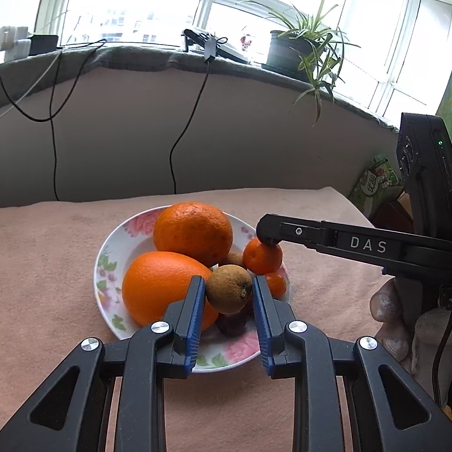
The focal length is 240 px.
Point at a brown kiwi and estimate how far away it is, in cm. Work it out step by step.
Location: (230, 282)
Endpoints: (228, 264), (228, 314)
Apparent span = 314 - 264 = 50 px
Actual span: about 2.6 cm
Depth = focal length * actual span / apparent span = 240 * 2.6 / 50 = 12.5 cm
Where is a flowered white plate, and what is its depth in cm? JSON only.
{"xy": [219, 353], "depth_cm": 15.7}
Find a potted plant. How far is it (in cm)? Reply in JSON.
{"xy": [306, 52], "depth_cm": 38.0}
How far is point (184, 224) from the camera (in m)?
0.184
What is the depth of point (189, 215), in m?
0.187
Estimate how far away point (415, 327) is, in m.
0.101
